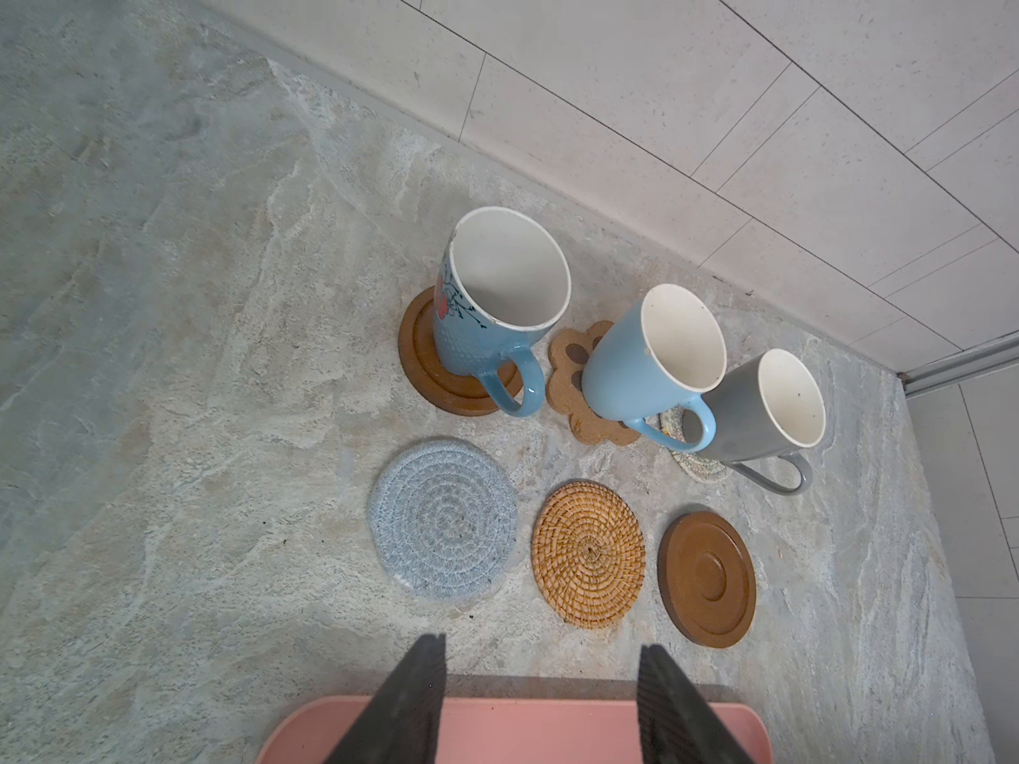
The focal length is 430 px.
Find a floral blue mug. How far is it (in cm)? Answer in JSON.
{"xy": [513, 242], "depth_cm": 29.6}
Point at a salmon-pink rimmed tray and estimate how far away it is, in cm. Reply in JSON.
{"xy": [495, 733], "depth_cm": 28.5}
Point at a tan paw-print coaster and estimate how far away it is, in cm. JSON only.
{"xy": [572, 346], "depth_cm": 41.0}
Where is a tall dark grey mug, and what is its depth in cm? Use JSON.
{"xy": [769, 434], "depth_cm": 35.1}
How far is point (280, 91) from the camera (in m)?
0.365
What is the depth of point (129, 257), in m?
0.280
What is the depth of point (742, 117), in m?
0.414
